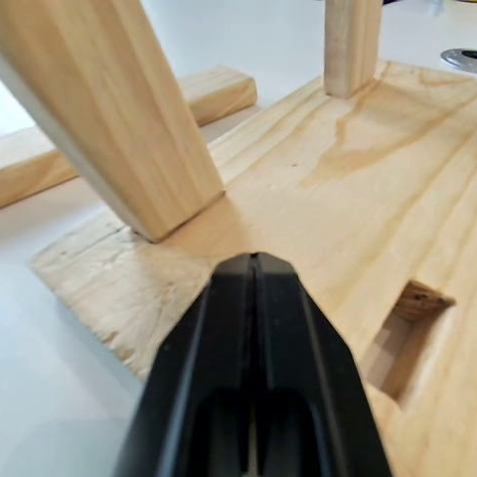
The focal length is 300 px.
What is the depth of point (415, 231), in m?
0.114
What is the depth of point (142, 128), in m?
0.098
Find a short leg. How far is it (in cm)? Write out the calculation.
Location: (106, 110)
Opposite edges: (42, 129), (154, 32)
Apparent size = √((154 - 42)² + (129 - 32)²) = 148 px
True size ≈ 4.5 cm
Depth = focal length · true size / apparent size = 300 · 4.5 / 148 = 9.1 cm
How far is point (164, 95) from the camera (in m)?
0.100
